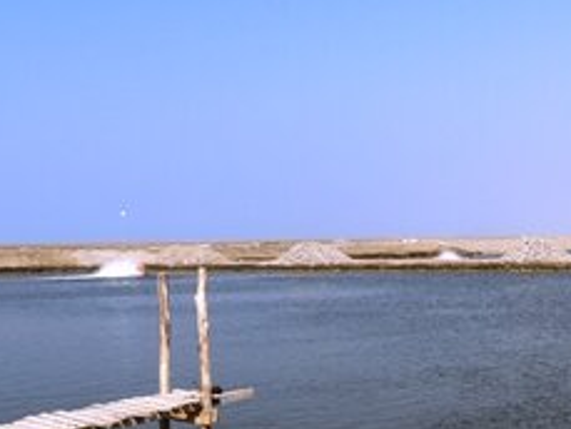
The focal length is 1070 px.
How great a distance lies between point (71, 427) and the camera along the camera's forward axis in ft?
64.8

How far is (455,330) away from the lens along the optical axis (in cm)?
4740

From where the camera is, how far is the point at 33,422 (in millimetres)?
20321

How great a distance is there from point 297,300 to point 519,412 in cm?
4368

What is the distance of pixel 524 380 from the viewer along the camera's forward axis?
104 ft

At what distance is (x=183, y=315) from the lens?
63074 mm

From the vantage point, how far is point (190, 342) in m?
46.0

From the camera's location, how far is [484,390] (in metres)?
30.3

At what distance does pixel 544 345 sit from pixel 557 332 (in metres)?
4.53

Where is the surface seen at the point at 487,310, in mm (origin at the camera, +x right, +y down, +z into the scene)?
(10912, 5211, 57137)

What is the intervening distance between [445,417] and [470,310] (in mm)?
31870

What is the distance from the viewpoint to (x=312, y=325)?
5176 cm

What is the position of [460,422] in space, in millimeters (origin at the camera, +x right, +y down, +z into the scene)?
(4231, 5051, 25646)

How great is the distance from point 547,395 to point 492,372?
15.5 feet

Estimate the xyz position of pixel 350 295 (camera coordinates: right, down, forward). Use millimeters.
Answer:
(4470, 5588, 72918)

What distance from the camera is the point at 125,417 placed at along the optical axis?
20.7m
